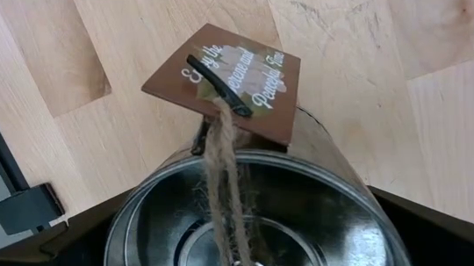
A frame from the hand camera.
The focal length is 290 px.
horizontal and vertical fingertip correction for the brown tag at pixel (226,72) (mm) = 10 left and 47 up
